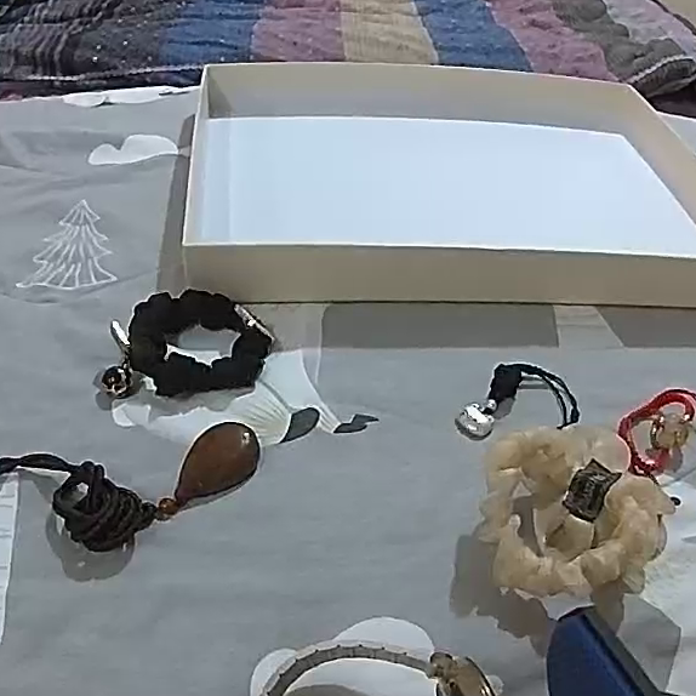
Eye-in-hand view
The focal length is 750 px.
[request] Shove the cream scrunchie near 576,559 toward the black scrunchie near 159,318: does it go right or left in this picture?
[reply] Left
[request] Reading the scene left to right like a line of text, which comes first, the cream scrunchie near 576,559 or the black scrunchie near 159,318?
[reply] The black scrunchie
